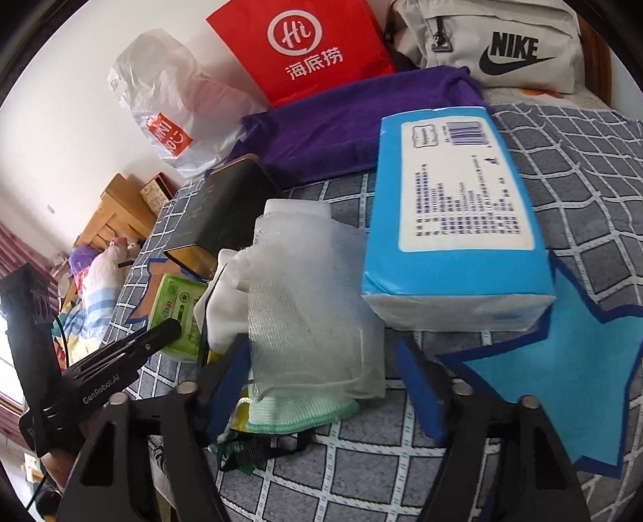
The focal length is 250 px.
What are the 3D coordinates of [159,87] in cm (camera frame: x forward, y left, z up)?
(28.2, 27.1, 29.6)

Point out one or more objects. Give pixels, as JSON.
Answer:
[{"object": "white mesh pouch", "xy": [312, 314]}]

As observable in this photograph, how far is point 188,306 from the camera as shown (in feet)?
0.632

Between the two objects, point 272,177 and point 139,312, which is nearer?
point 272,177

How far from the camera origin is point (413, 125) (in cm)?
15.2

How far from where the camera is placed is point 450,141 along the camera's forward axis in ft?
0.425

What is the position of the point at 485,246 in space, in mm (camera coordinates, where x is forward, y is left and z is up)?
(90, -69, 7)

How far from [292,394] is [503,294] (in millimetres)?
102

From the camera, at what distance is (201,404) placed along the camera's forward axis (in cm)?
6.2

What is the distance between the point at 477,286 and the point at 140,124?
1.858 ft

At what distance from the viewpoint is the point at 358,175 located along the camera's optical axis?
0.238 meters

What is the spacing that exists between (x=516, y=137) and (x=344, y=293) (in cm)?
24.3

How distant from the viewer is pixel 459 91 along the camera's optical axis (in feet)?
0.708

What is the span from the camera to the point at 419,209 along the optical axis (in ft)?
0.374

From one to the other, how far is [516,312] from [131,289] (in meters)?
0.493

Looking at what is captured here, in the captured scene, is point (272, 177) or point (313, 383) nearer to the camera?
point (313, 383)

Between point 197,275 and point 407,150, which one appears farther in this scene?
point 197,275

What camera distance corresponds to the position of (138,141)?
1.961ft
